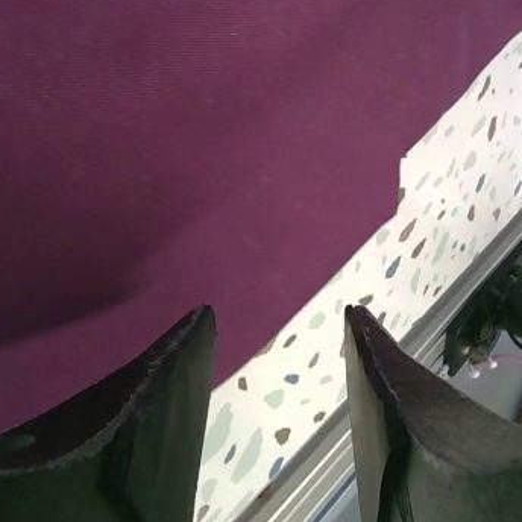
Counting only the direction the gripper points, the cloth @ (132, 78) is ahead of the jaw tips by 4.4 centimeters.
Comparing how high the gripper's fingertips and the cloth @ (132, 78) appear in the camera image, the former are lower.
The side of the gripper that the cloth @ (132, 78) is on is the left.
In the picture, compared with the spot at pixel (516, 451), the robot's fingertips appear higher.
